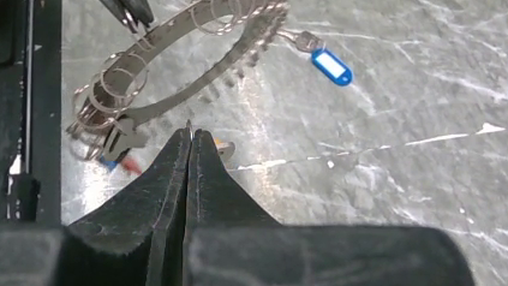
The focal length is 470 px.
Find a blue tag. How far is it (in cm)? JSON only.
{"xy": [326, 60], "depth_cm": 49.0}
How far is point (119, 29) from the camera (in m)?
0.523
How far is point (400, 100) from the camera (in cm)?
47.2
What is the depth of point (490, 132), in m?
0.453
